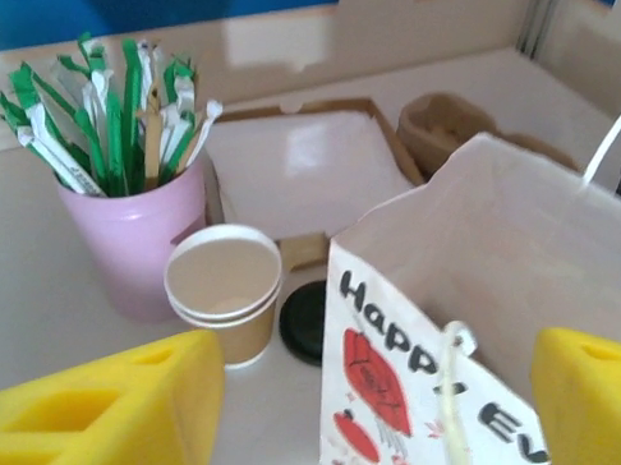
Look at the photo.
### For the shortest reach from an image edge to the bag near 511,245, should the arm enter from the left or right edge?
Right.

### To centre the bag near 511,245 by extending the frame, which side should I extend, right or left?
Right.

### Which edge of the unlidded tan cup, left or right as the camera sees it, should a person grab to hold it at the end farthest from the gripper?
Left.

